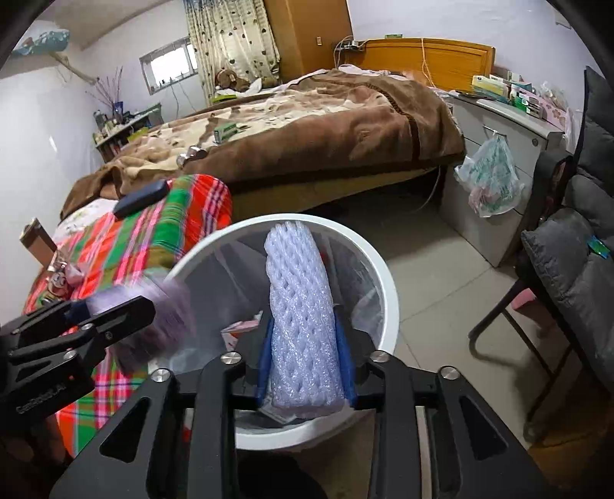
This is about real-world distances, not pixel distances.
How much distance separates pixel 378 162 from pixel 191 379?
29.62 inches

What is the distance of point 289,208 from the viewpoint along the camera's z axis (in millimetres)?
721

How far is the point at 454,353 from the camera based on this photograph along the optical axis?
54.8 cm

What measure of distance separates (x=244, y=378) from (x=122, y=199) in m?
0.52

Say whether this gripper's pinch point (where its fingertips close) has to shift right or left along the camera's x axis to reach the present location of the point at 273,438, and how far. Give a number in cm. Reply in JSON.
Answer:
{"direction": "left", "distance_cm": 1.9}

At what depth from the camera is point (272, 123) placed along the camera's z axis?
823 millimetres

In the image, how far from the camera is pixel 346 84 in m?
1.07

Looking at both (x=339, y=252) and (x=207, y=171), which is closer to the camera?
(x=339, y=252)

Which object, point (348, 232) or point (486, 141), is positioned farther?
point (486, 141)

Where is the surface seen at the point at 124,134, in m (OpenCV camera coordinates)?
(-1.890, -1.291, 1.753)

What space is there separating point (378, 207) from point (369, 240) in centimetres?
21.7

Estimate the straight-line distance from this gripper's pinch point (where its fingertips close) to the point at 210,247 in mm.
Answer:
181

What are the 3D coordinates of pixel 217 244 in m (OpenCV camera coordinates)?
(-0.100, -0.012, 0.270)

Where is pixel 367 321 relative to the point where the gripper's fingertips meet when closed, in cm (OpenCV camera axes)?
(6.7, 3.1, 10.0)

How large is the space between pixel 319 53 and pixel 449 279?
1963 mm

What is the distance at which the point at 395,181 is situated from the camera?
755mm

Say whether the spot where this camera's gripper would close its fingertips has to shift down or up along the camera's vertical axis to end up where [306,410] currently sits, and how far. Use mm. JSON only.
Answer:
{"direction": "down", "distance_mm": 24}

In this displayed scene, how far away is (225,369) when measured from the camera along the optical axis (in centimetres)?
7.0

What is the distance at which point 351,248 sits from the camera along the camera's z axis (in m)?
0.23

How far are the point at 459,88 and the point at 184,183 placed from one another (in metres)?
1.23

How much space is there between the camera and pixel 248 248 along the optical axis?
288 mm

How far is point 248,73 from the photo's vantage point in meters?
1.99

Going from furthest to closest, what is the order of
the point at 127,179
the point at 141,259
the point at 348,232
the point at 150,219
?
the point at 127,179
the point at 150,219
the point at 141,259
the point at 348,232

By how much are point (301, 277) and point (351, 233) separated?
126 millimetres

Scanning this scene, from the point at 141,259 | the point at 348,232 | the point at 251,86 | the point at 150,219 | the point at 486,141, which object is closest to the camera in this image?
the point at 348,232

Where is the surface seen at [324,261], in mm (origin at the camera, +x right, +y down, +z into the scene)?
(27, 7, 272)

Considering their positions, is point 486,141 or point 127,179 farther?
point 127,179
